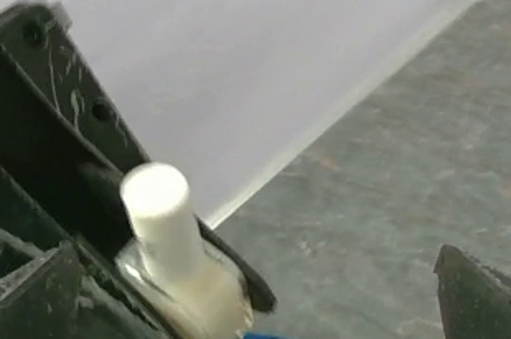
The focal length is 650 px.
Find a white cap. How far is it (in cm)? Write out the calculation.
Location: (155, 188)
Endpoints: (135, 233), (194, 213)
Size in the image = √((194 − 135)² + (233 − 213)²) = 62 px
True size ≈ 1.6 cm
Depth = focal length × true size ÷ size in the image = 650 × 1.6 ÷ 62 = 16.8 cm
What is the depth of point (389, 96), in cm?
88.8
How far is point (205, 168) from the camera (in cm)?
92.3
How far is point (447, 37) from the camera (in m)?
0.91
